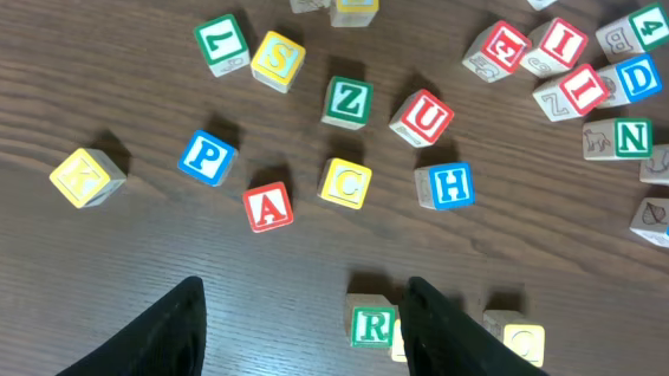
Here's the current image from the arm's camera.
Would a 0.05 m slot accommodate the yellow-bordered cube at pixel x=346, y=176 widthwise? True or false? true
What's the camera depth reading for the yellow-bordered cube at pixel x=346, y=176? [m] 0.270
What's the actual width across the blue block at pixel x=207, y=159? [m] 0.031
